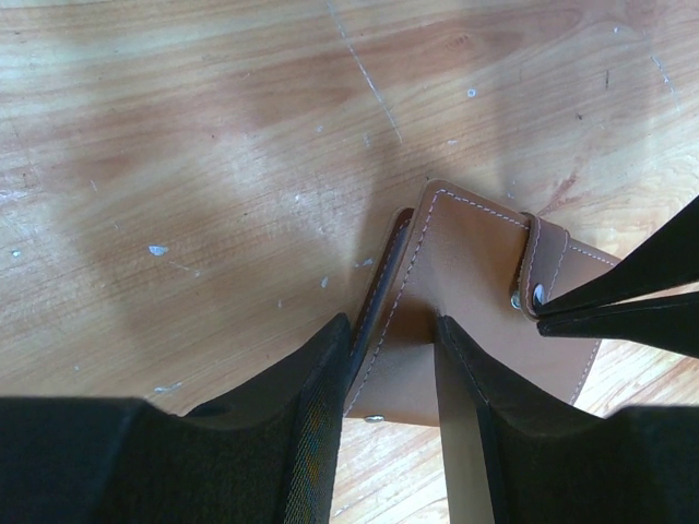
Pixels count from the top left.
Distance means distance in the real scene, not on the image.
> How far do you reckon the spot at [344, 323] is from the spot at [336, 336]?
1.5 cm
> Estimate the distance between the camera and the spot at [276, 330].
14.4 cm
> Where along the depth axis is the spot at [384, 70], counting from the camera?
13.4 cm
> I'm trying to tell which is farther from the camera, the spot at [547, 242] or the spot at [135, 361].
the spot at [547, 242]
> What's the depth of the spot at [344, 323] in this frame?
14.1 cm
